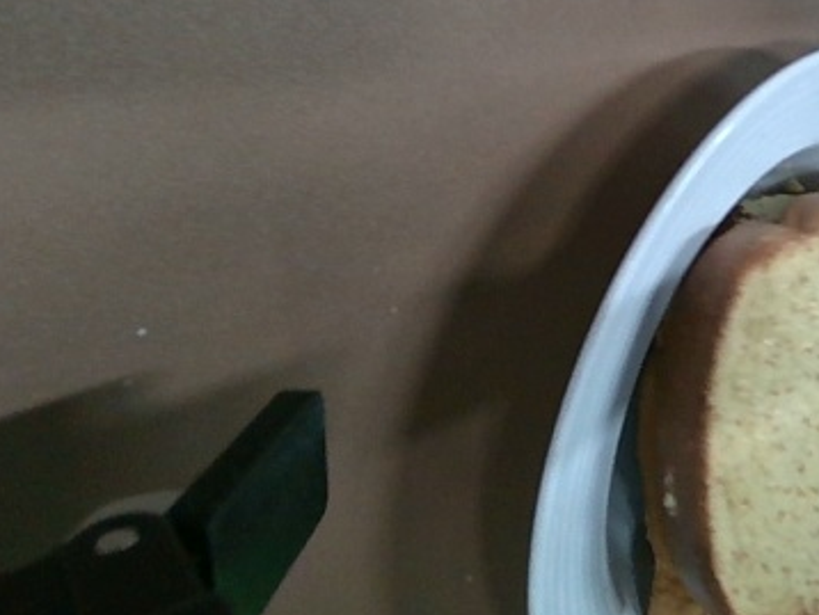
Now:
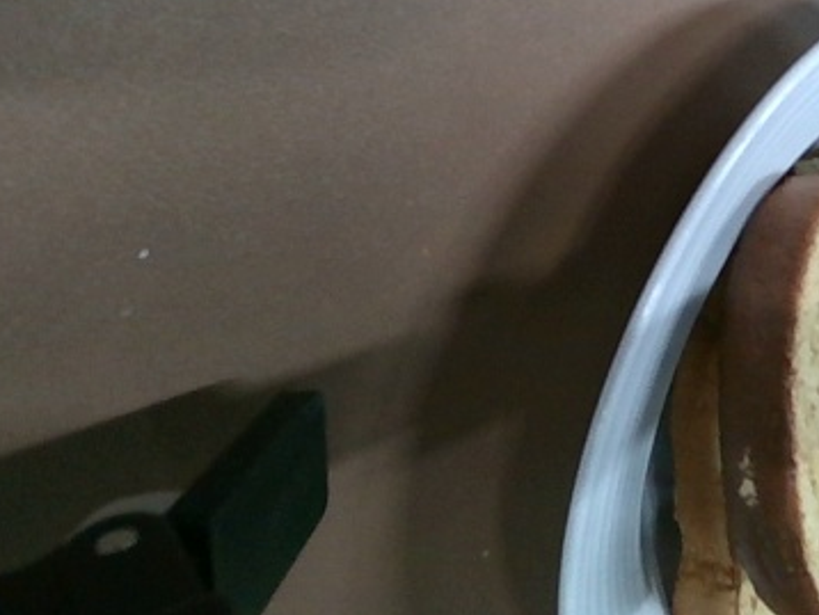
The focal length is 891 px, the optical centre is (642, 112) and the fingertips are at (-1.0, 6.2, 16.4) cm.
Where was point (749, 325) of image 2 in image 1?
[677, 362]
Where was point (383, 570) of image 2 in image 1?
[374, 565]
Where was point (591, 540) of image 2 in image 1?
[560, 521]
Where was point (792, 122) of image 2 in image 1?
[729, 167]
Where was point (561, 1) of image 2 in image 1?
[522, 49]
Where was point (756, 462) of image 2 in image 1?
[676, 480]
